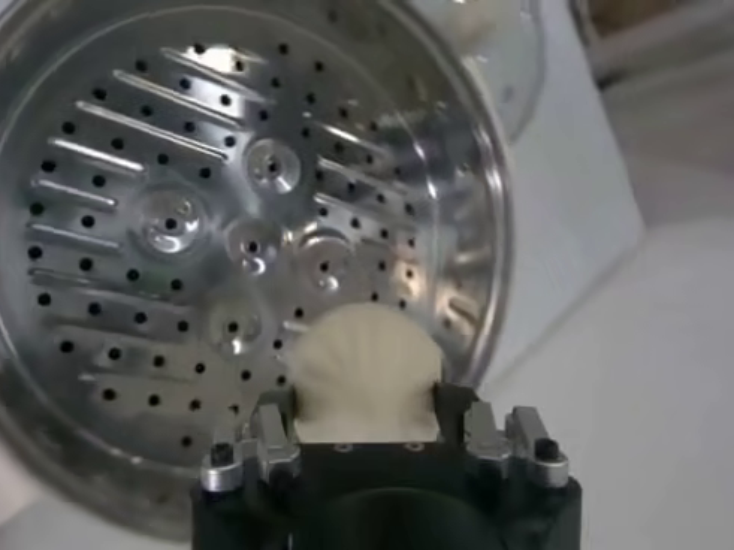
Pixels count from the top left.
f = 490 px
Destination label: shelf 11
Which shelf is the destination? Shelf 11
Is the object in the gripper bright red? No, it's pale cream or off-white.
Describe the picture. A black gripper holds a pale, rounded object over a shiny metal steamer with many small holes, set on a white surface.
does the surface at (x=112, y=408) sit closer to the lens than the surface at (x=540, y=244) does yep
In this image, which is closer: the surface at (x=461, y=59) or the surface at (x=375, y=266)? the surface at (x=461, y=59)
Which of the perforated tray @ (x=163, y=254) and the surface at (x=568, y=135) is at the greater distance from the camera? the surface at (x=568, y=135)
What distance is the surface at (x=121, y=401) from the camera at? 27.2 cm
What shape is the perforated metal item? It is round, with a raised circular rim.
